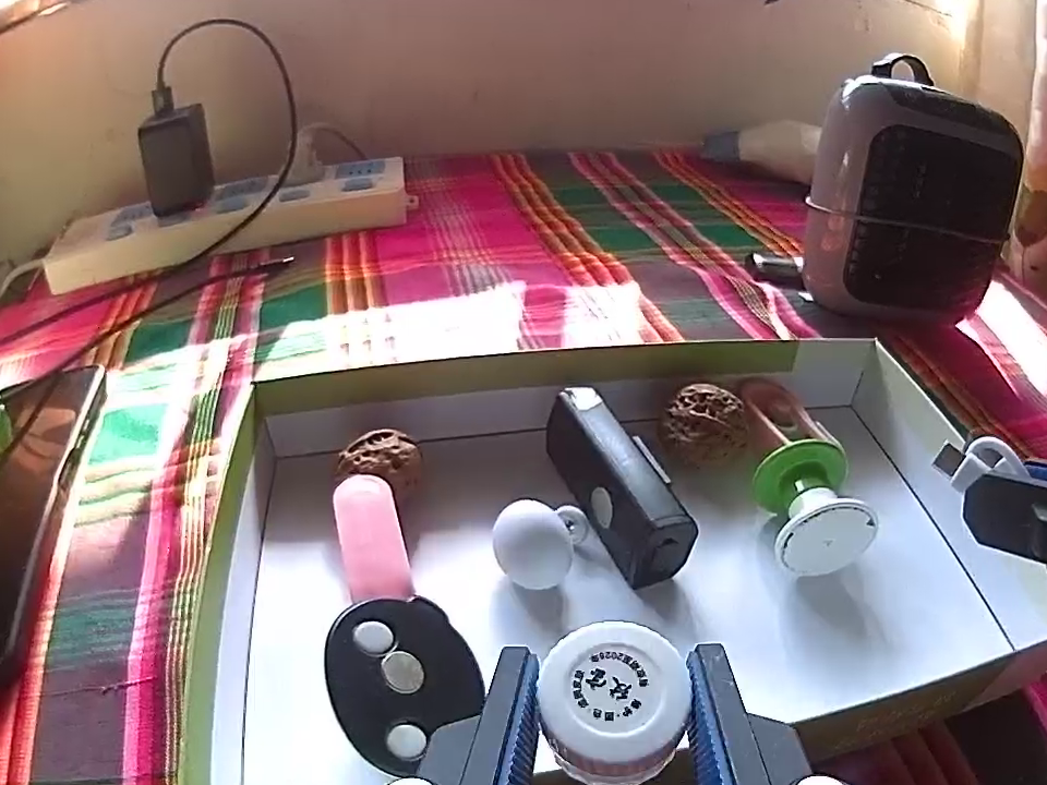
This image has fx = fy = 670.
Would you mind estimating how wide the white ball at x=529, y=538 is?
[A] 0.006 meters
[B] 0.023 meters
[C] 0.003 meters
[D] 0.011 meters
B
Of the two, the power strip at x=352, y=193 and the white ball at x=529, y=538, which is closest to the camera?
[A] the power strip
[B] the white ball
B
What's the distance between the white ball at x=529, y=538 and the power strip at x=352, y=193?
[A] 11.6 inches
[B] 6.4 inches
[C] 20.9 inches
A
